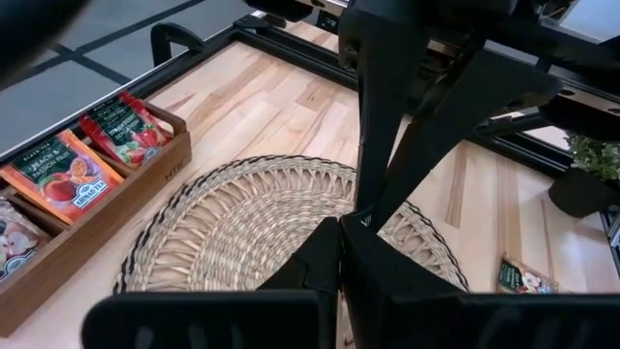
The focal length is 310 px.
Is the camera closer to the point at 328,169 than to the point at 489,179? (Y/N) Y
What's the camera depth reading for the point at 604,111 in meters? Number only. 0.13
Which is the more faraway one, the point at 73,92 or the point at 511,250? point at 73,92
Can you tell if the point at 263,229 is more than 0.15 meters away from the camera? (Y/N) Y
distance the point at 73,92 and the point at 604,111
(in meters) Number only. 2.01
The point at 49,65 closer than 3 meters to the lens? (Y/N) Y
